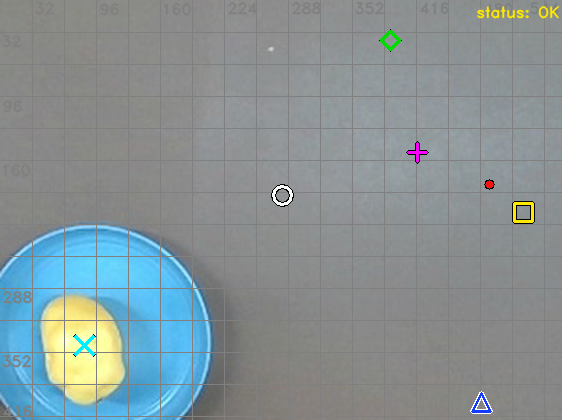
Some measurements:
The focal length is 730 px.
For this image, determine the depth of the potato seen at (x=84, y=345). 57.7 cm
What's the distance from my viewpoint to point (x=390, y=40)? 63.0 cm
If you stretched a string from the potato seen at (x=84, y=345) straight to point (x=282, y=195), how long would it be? 20.7 cm
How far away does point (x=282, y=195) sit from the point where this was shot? 63.1 cm
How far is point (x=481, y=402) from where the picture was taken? 63.7 cm
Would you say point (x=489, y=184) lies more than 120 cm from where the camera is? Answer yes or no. no
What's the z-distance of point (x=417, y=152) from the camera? 63.2 cm
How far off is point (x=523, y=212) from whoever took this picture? 63.4 cm
